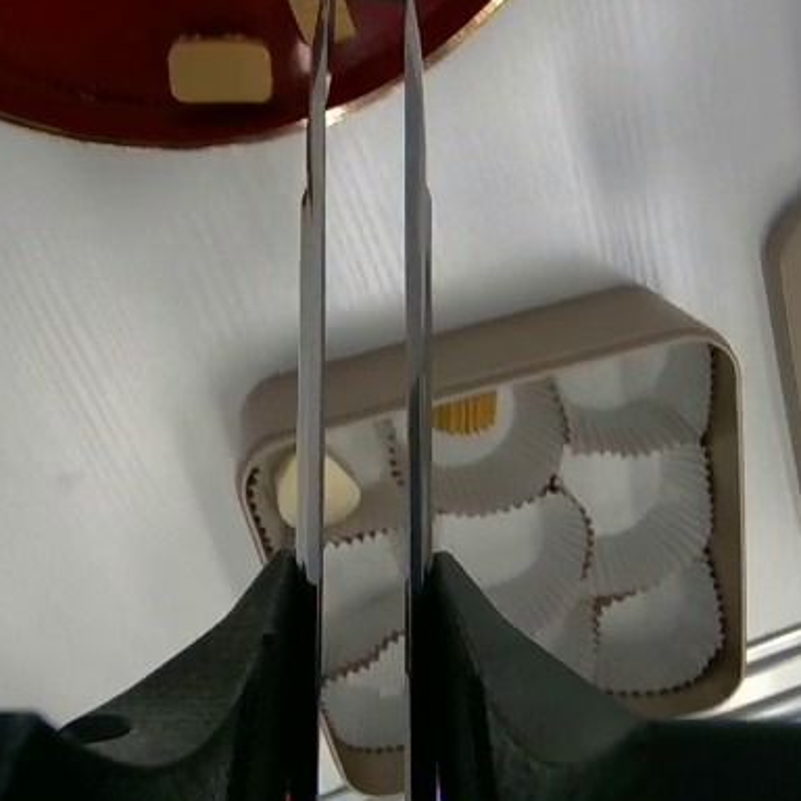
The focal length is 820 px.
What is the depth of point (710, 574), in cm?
36.6
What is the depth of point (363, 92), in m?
0.26
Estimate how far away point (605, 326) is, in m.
0.29
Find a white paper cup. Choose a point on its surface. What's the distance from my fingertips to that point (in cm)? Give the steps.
Where the fingertips would meet: at (363, 566), depth ~ 14.9 cm
White paper cup: at (660, 637), depth ~ 38.8 cm
Ahead = object depth - fingertip depth = 38.8 - 14.9 = 23.9 cm
Right of the fingertips ~ 13.6 cm
Down from the fingertips ~ 6.3 cm
Straight-line distance = sqrt(ahead**2 + right**2 + down**2) = sqrt(23.9**2 + 13.6**2 + 6.3**2) = 28.2 cm
